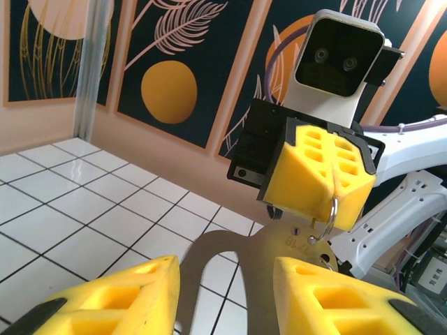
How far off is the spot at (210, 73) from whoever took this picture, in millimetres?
743 millimetres
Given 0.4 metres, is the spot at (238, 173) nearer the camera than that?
yes
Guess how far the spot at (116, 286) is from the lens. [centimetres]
7.2 centimetres
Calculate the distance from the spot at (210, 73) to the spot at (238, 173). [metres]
0.592 metres
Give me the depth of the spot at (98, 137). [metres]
0.903 metres
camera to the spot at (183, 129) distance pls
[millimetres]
813 millimetres
